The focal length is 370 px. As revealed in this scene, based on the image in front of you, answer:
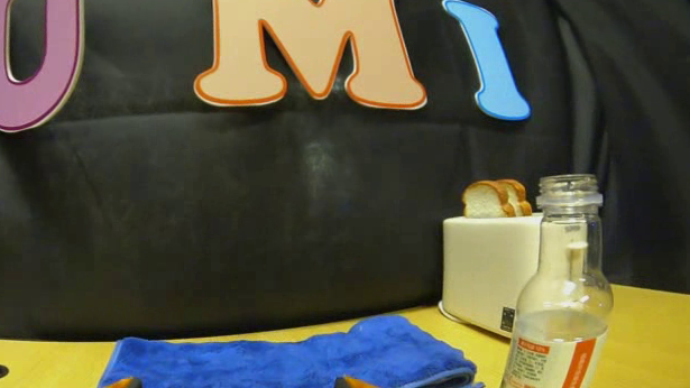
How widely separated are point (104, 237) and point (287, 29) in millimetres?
397

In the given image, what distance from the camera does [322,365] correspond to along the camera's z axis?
283 mm

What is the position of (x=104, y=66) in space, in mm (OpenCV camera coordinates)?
(-290, -202, 361)

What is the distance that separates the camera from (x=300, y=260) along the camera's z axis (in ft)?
1.525

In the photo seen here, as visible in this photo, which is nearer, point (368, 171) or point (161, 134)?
point (161, 134)

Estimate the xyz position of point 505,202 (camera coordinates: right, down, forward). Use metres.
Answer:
(0.206, 0.006, 0.426)

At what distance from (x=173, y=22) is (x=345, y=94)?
0.258 m

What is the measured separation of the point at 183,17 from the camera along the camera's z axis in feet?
1.305

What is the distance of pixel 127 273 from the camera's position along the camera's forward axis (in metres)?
0.377

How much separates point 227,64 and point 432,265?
0.438 m

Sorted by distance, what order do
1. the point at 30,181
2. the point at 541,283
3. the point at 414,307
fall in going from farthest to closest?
the point at 414,307
the point at 30,181
the point at 541,283

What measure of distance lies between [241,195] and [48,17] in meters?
0.366

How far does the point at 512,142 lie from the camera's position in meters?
0.609

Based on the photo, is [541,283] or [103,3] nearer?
[541,283]

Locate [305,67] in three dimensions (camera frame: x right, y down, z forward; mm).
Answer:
(-42, -192, 454)

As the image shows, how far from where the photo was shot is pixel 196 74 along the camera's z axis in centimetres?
40.6

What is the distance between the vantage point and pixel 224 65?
40.6cm

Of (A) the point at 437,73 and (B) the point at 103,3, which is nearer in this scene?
(B) the point at 103,3

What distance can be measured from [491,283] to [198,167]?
399 millimetres

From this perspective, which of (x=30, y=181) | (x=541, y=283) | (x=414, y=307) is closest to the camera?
(x=541, y=283)

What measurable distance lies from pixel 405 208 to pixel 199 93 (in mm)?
331

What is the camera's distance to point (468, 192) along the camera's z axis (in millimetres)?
493

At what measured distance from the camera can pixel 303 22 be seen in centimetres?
45.3
